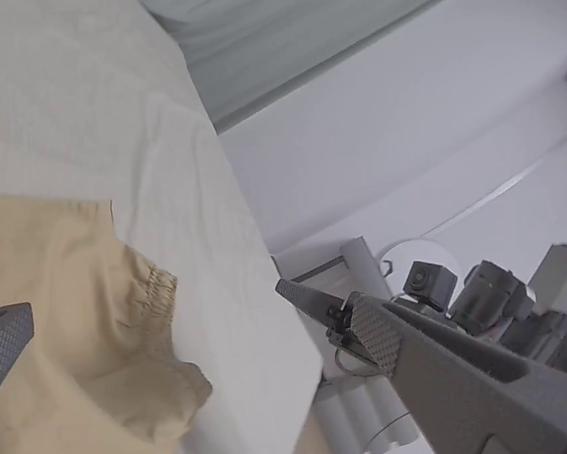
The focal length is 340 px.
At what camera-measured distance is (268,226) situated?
2.27 meters

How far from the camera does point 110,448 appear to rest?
0.20 metres

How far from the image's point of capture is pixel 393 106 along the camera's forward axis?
2117mm

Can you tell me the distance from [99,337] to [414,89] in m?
2.28

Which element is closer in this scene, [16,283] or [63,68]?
[16,283]

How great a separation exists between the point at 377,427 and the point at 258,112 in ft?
7.42

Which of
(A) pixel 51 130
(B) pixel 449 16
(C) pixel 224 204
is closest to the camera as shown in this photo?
(A) pixel 51 130

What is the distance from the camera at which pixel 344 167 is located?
220.6 cm

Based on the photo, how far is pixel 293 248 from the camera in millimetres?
2582

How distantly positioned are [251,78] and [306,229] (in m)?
1.08

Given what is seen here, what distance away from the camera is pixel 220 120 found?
81.21 inches

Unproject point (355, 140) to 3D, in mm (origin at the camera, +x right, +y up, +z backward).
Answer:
(465, 526, -2167)

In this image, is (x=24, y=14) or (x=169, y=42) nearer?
(x=24, y=14)

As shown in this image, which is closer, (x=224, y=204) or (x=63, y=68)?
(x=63, y=68)

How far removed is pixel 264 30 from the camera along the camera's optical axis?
4.990ft

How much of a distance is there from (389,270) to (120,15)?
245.2 cm

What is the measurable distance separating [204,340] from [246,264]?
0.37m

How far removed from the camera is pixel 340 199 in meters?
2.23

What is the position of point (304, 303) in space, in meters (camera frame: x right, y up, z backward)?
(0.018, -0.064, -0.298)

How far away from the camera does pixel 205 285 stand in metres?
0.56

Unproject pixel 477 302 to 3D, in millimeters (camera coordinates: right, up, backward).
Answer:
(173, -72, -305)

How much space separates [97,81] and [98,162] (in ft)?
0.64

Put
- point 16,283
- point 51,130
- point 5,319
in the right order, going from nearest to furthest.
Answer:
point 5,319, point 16,283, point 51,130
